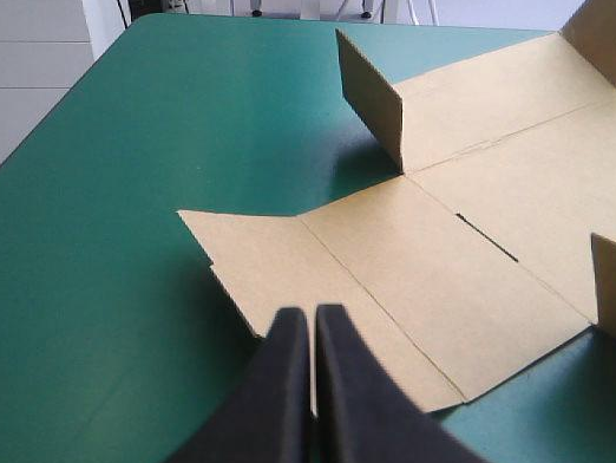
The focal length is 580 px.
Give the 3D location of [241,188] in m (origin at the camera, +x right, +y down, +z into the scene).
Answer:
(-0.052, -0.033, 0.450)

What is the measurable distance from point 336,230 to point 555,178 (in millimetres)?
187

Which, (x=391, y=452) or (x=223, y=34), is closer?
(x=391, y=452)

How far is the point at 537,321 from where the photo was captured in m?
0.35

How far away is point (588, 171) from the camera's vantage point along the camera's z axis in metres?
0.47

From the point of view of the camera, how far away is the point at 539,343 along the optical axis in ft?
1.12

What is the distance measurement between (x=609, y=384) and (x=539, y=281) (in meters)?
0.08

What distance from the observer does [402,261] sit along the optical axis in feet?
1.28

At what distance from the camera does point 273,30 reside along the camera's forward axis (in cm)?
68.7

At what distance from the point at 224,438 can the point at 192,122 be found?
47.5 cm

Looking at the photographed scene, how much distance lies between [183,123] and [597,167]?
0.35m

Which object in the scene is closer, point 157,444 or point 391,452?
point 391,452

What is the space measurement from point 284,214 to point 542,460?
0.22m

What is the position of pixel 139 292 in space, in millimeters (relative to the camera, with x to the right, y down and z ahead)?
(-105, 38, 369)

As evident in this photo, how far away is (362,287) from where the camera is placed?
371 mm

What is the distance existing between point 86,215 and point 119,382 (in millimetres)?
151

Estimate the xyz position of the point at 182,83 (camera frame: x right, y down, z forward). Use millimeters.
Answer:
(-127, -150, 581)

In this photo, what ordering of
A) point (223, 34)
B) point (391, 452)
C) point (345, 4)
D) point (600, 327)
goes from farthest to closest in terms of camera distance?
point (345, 4), point (223, 34), point (600, 327), point (391, 452)

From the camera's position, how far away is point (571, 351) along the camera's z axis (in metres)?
0.34

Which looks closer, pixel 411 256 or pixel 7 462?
pixel 7 462

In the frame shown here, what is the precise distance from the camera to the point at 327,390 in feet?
0.30

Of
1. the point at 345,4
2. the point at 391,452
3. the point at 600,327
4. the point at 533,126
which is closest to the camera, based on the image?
the point at 391,452

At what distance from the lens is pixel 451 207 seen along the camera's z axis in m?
0.43
